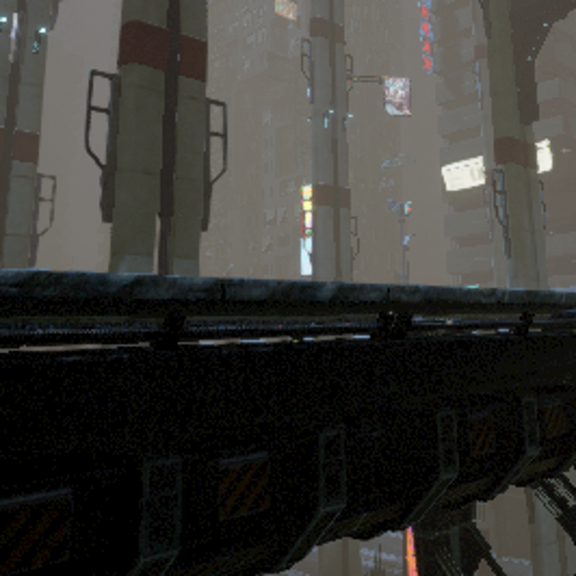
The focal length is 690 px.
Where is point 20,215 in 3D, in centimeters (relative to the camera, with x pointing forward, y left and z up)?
(2482, 896, 274)

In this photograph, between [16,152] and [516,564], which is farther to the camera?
[516,564]

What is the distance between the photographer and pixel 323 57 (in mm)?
34471

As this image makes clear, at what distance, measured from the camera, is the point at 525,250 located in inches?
1009

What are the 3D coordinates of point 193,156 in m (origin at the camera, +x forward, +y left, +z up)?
(16.77, 2.22, 3.27)

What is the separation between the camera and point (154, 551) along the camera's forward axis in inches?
171

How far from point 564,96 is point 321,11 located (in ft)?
81.2

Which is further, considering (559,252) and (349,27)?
(349,27)

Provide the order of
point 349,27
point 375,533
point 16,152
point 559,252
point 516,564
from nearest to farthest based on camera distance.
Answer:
1. point 375,533
2. point 16,152
3. point 516,564
4. point 559,252
5. point 349,27

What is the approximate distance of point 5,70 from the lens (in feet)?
80.5

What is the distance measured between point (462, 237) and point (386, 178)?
2137 cm

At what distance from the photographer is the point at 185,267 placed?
16570 millimetres

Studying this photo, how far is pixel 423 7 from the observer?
57.8 meters

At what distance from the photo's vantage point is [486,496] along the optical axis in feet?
23.6

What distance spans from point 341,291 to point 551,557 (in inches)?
952

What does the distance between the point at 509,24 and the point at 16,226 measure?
20501 millimetres

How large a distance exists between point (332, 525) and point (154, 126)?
40.4ft

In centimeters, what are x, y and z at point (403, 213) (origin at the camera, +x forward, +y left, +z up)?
(4863, -835, 556)

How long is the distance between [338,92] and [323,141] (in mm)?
3147

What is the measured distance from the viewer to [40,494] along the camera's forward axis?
4.09 m

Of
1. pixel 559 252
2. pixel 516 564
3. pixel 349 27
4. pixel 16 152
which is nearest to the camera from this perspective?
pixel 16 152

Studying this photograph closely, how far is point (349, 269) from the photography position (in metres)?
34.7

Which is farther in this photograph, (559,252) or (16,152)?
(559,252)
